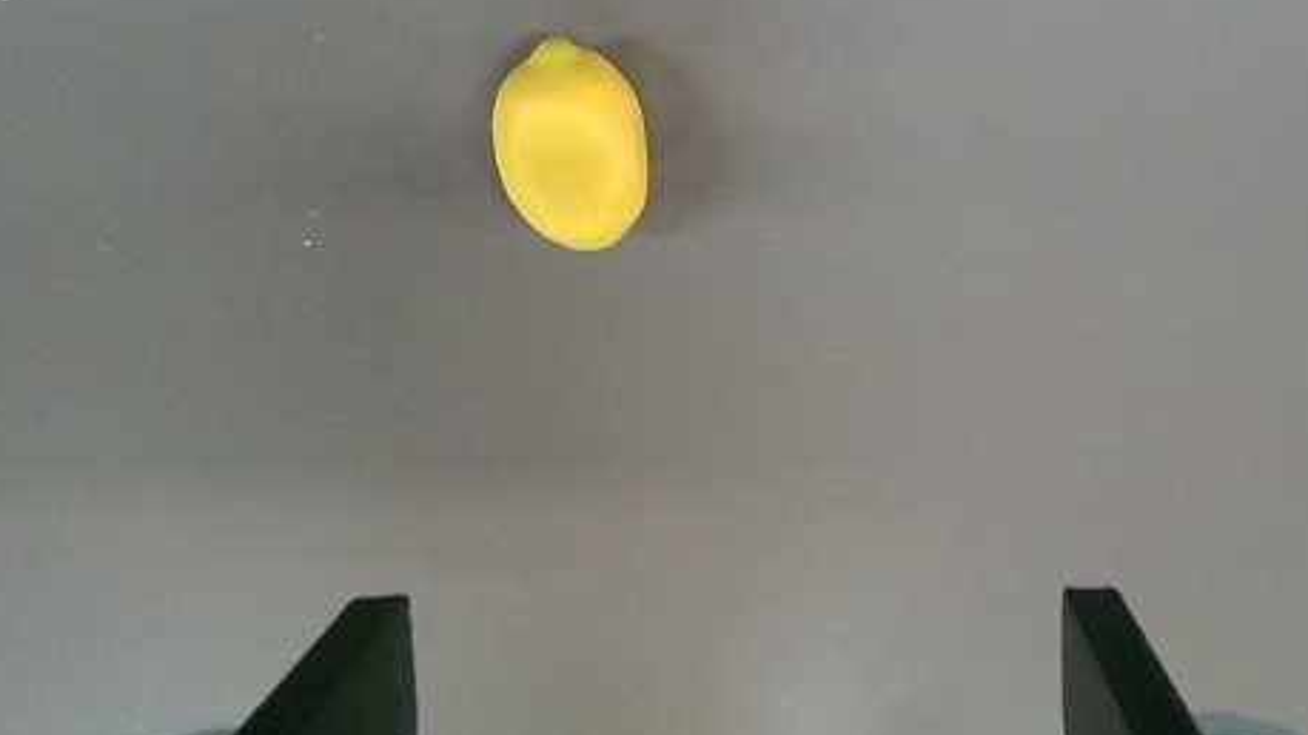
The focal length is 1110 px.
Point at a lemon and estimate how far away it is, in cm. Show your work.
Location: (565, 106)
Edges: (571, 41), (571, 246)
Size in pixels = 246 − 41 = 205 px
Actual size ≈ 8.5 cm
Distance = focal length × actual size / size in pixels = 1110 × 8.5 / 205 = 46.0 cm
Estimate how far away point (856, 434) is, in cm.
54.5
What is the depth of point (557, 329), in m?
0.524
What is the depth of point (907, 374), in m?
0.534
